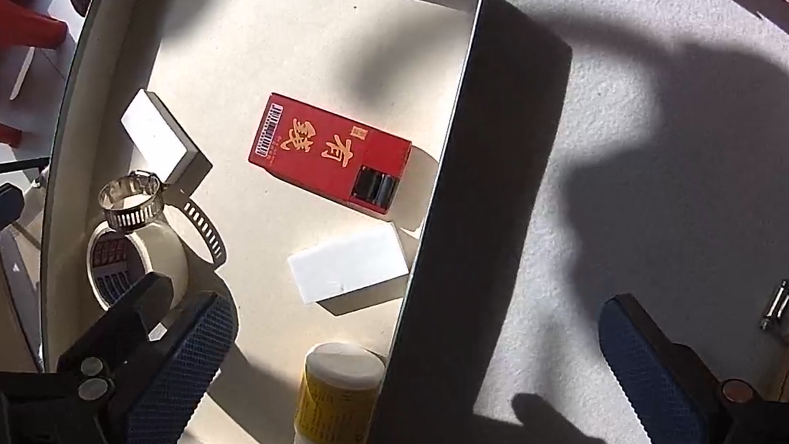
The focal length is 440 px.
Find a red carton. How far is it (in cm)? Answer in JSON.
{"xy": [331, 155], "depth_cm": 18.2}
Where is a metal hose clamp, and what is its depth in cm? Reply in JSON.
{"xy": [124, 210], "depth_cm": 18.0}
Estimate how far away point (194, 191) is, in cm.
20.7
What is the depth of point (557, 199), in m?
0.190
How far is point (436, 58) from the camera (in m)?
0.190
